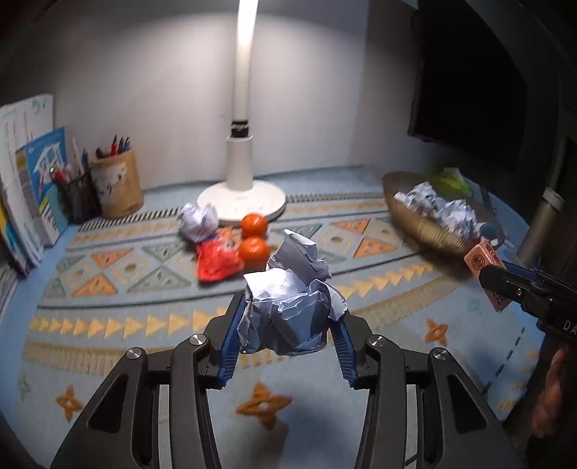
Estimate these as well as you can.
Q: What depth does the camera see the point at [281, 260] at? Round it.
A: 4 inches
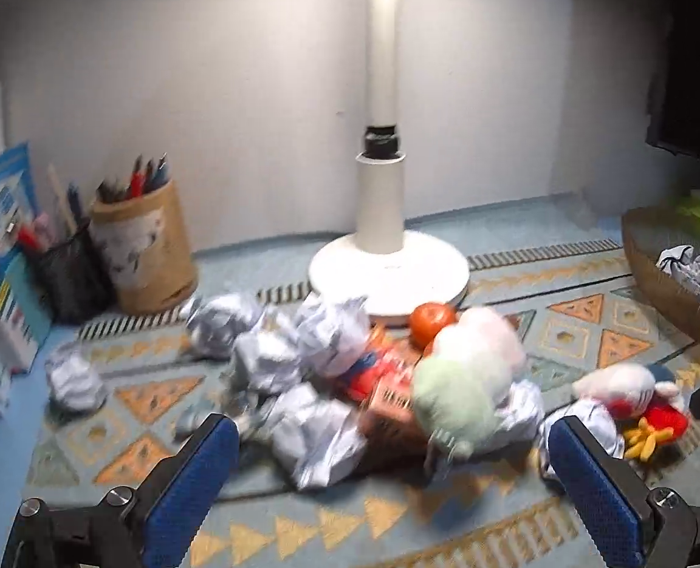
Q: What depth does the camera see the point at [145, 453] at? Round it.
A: 8 inches
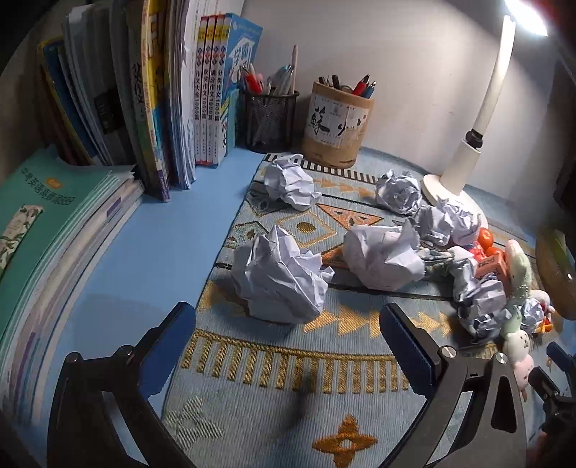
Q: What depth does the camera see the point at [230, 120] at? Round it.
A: 11 inches
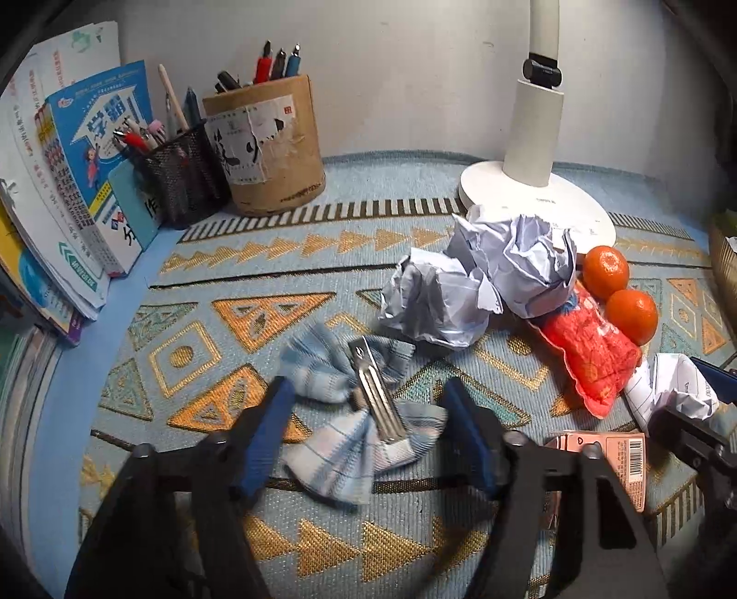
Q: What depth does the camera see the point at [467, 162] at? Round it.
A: 11 inches
